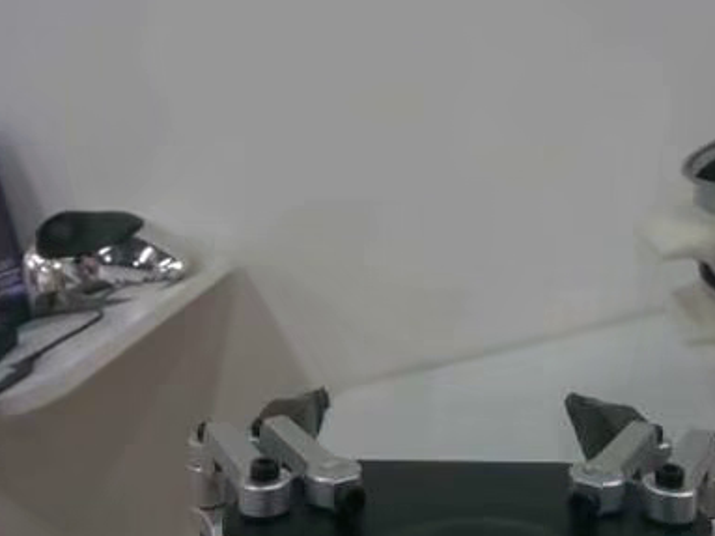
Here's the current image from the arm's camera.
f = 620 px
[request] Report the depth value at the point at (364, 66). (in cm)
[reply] 71.1 centimetres
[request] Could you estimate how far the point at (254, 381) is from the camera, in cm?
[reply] 84.7 centimetres
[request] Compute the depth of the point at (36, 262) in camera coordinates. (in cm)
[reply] 76.9 centimetres
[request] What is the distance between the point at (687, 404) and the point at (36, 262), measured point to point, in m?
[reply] 0.728 metres
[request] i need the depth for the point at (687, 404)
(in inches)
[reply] 20.6 inches
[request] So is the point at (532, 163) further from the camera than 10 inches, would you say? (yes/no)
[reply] Yes
